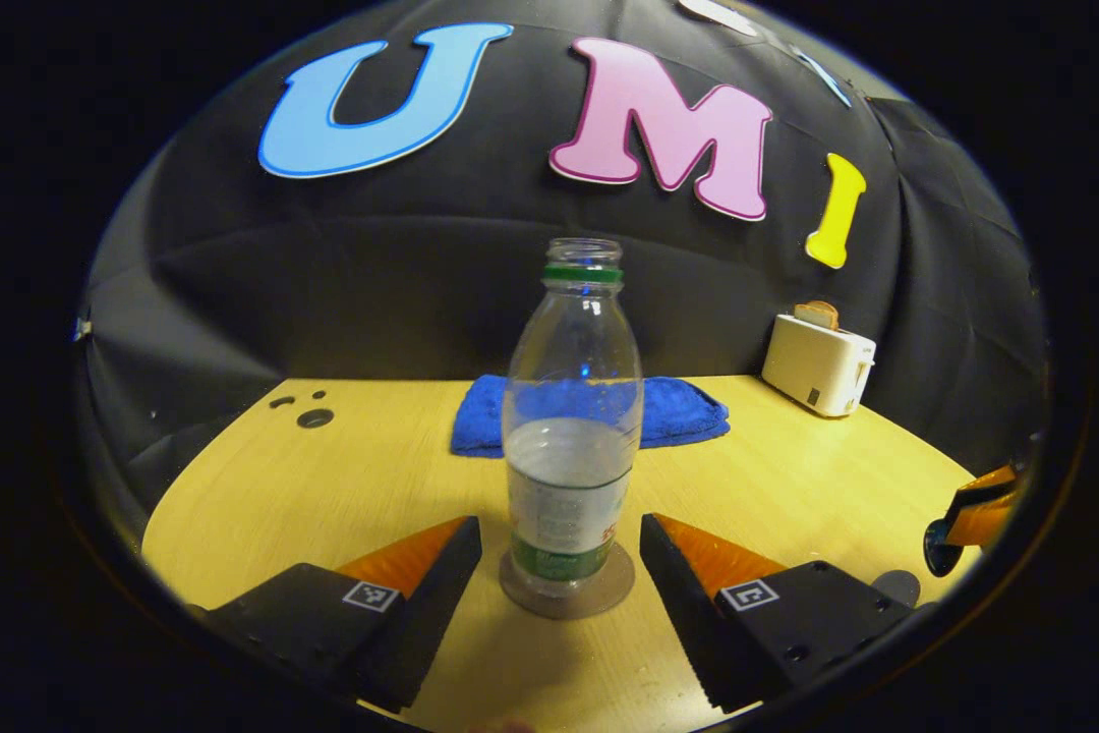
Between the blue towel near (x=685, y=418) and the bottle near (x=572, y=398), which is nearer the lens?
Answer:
bottle
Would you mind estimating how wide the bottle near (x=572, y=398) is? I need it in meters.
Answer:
0.051
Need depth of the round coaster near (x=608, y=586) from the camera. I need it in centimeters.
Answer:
16.4
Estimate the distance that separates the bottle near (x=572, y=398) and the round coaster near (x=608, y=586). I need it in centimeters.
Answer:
15.6
